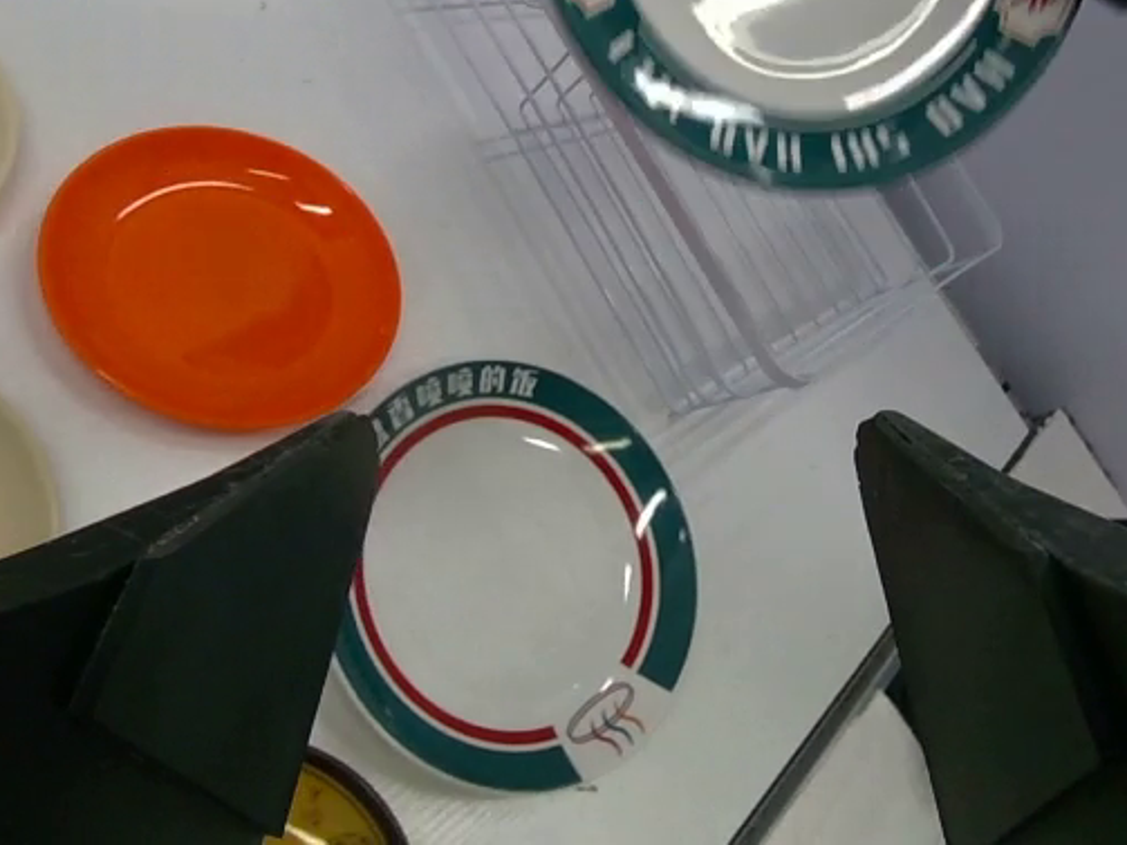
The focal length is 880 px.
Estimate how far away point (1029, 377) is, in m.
0.818
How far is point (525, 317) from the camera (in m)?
0.496
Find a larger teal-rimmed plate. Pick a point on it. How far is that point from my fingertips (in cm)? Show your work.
Where the fingertips would meet: pixel (614, 415), depth ~ 14.9 cm
Larger teal-rimmed plate: pixel (536, 447), depth ~ 45.6 cm
Ahead = object depth - fingertip depth = 45.6 - 14.9 = 30.7 cm
Right of the fingertips ~ -5.2 cm
Down from the fingertips ~ 5.0 cm
Distance = sqrt(ahead**2 + right**2 + down**2) = sqrt(30.7**2 + (-5.2)**2 + 5.0**2) = 31.5 cm
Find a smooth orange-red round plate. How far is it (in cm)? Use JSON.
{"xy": [222, 279], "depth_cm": 39.6}
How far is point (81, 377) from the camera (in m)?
0.349
